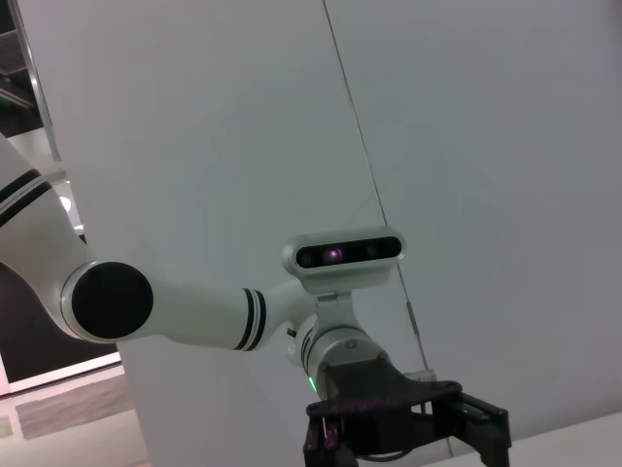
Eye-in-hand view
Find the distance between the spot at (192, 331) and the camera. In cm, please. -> About 48.3 cm.
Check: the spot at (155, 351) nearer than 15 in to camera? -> No.
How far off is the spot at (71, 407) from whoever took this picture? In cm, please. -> About 271.5 cm.
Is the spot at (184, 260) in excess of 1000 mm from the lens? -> No.
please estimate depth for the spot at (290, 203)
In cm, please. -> About 76.1 cm.
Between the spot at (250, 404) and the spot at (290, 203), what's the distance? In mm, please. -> About 267 mm.
